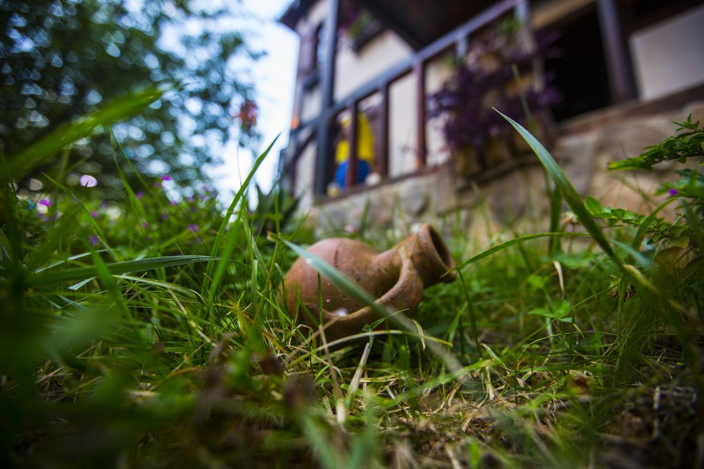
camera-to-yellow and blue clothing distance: 11.4 feet.
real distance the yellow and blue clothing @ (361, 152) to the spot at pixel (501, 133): 5.7 feet.
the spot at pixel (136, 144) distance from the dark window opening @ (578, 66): 14.5 feet.
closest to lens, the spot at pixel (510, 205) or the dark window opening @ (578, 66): The spot at pixel (510, 205).
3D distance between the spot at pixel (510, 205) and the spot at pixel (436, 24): 7.3 feet.
